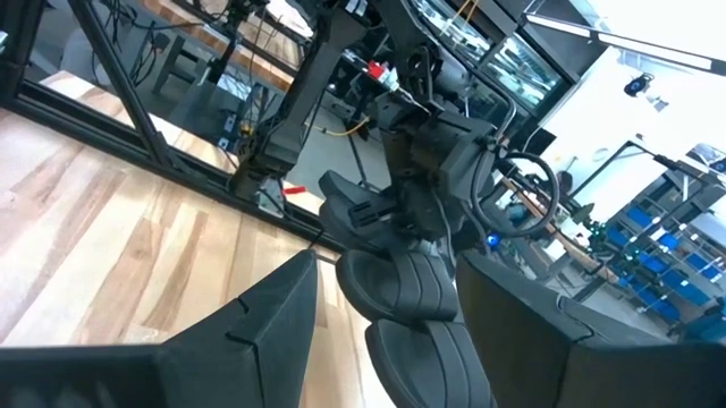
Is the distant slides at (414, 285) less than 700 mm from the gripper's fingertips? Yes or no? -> yes
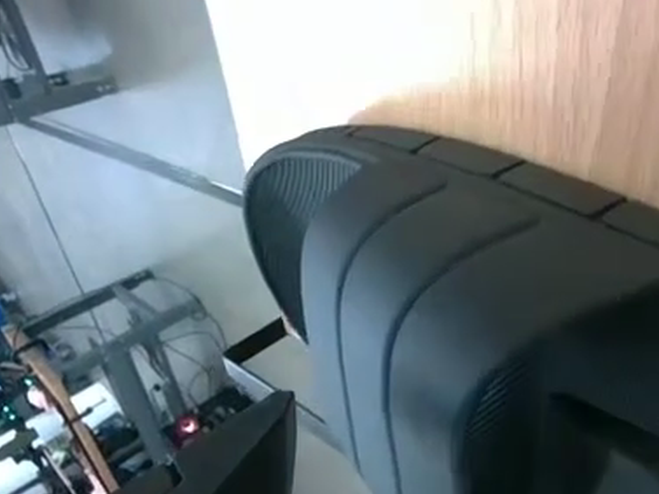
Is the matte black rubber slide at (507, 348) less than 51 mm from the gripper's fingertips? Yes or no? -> yes
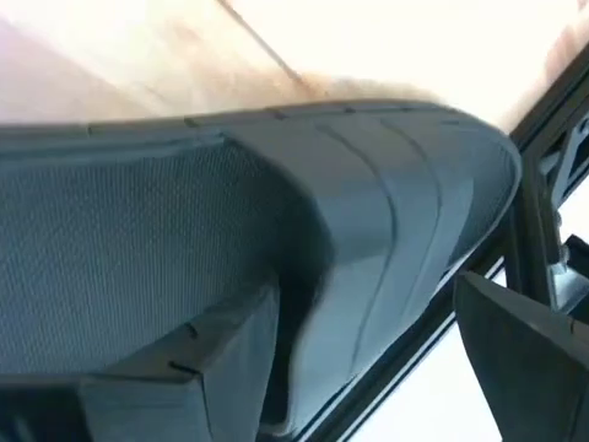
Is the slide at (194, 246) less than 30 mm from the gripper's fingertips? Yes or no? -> no
